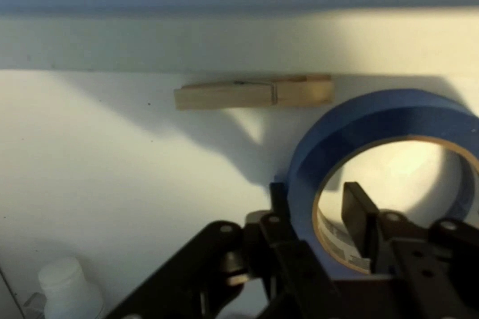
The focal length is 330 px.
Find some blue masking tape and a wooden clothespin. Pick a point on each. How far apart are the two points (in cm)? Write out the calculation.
Blue masking tape: pixel (399, 116), depth ≈ 12.8 cm
Wooden clothespin: pixel (253, 93), depth ≈ 14.1 cm
Offset across the image ≈ 5.8 cm
Depth offset = 14.1 - 12.8 = 1.3 cm
Straight-line distance = sqrt(offset across the image^2 + depth offset^2) = sqrt(5.8^2 + 1.3^2) = 5.9 cm
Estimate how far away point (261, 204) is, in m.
0.186
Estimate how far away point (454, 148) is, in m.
0.135
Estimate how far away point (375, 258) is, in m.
0.128
